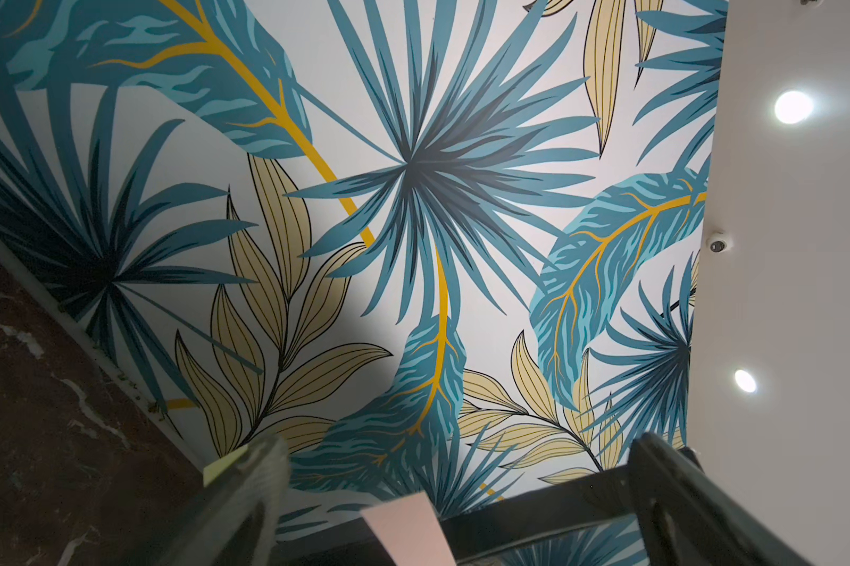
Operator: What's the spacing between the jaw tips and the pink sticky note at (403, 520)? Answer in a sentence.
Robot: From the end effector fingertips to the pink sticky note at (403, 520) it is 33 millimetres.
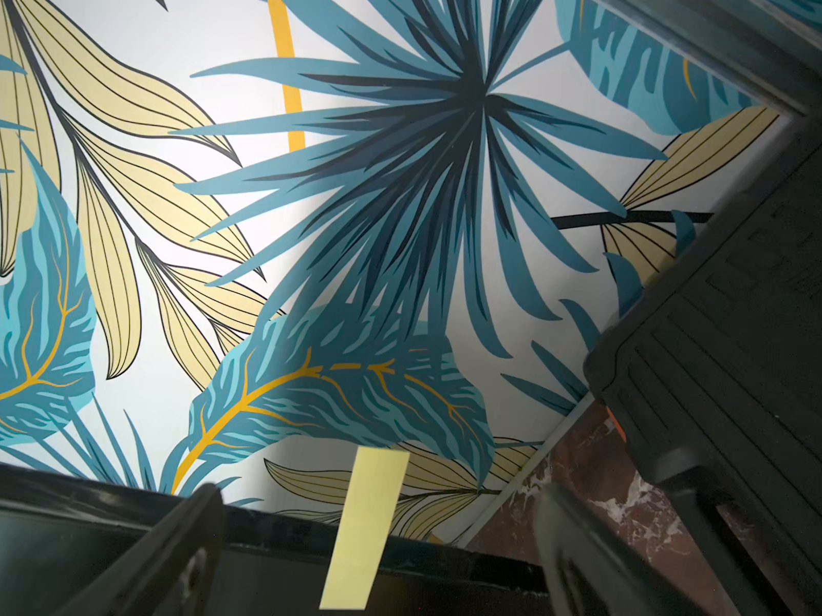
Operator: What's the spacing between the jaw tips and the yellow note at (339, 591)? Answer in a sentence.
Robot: From the end effector fingertips to the yellow note at (339, 591) it is 77 millimetres.
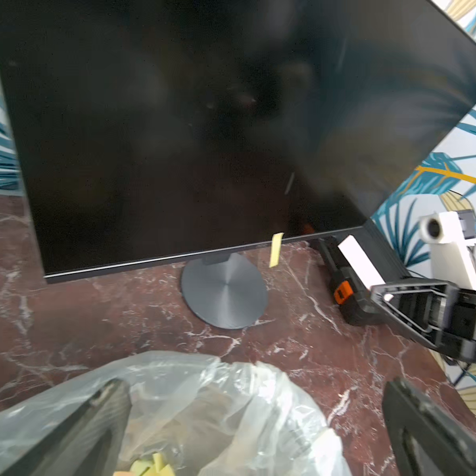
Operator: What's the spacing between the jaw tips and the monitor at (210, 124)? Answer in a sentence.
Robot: From the end effector fingertips to the monitor at (210, 124) it is 208 millimetres.
